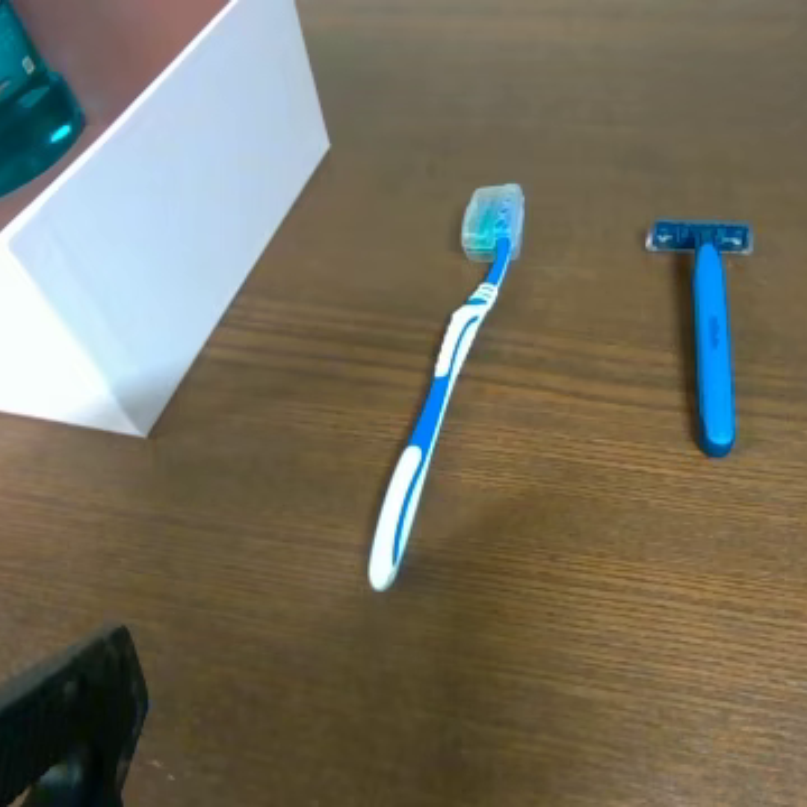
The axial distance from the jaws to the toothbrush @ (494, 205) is 25.9 centimeters.
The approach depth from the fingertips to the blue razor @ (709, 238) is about 23.6 centimeters.
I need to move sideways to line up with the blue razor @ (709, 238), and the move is 9.1 centimeters to the right.
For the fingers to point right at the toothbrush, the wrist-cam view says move up.
